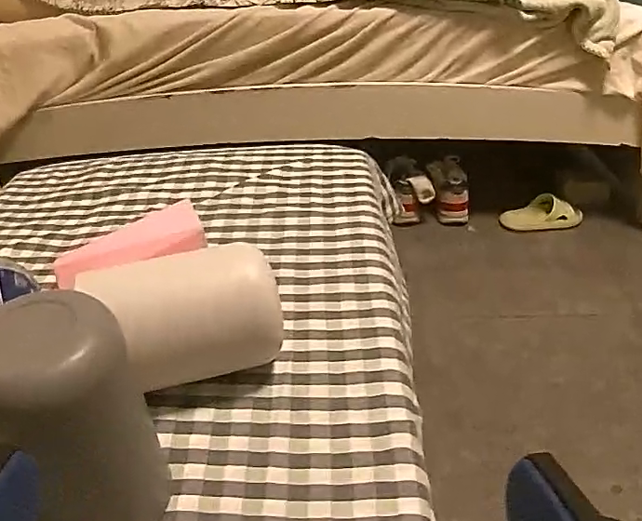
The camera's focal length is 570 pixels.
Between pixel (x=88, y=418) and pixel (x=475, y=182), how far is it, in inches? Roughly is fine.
63 in

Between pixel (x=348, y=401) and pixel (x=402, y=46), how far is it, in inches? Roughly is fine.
44 in

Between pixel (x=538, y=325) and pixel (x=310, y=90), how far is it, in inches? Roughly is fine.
28 in

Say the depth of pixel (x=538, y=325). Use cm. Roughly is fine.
113 cm

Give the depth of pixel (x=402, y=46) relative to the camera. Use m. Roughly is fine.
1.25 m

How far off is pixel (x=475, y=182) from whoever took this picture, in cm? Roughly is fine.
166 cm

